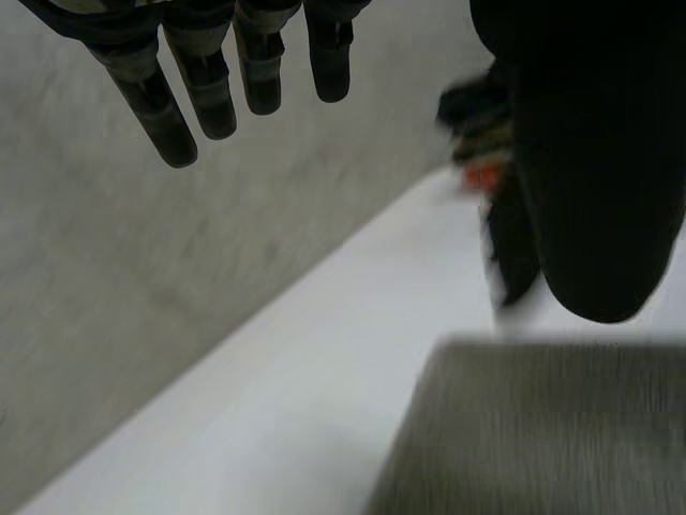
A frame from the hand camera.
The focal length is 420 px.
Q: How do the point at [377, 372] and the point at [382, 97] compare, which is closer to the camera?
A: The point at [377, 372]
Q: How far does the camera sit from the point at [195, 446]? Give it in m.
A: Approx. 0.427 metres
Q: What distance is the point at [27, 215] from the camera at? Give it in m.
A: Approx. 0.517 metres
Q: I'd like to know the distance between the point at [27, 215] and the point at [315, 367]. Give it in m.
A: Approx. 0.407 metres
